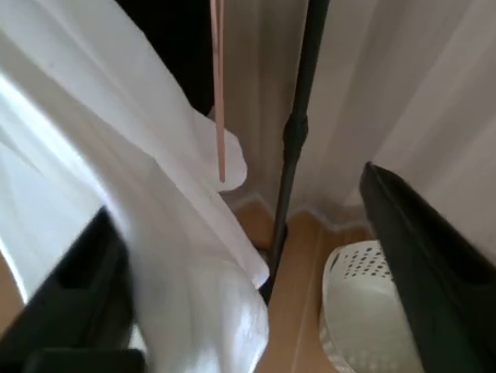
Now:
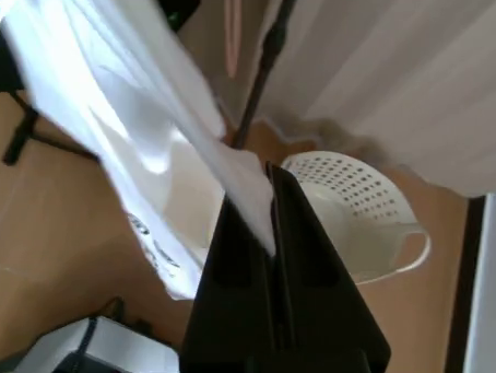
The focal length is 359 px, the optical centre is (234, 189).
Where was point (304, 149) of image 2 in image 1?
[353, 237]
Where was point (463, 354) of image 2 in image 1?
out of view
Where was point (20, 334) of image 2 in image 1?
out of view
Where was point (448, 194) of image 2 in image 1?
out of view
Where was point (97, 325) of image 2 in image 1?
out of view
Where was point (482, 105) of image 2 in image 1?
out of view
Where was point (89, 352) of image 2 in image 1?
out of view
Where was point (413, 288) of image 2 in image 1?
out of view
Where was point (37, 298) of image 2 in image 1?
out of view
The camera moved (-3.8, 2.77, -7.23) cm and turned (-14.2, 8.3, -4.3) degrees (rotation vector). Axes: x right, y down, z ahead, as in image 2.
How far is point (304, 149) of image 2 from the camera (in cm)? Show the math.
In image 1: (353, 237)
Lens distortion: small
With the camera's turn undone = (353, 237) rotated by (14.2, -8.3, 4.3) degrees = (297, 154)
Shift in x = 297 - 304 = -7 px, too small to triangulate
Estimated depth ~ 145.2 cm
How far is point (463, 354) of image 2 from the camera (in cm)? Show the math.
In image 1: out of view, so can't triangulate
Estimated depth ~ 124.7 cm
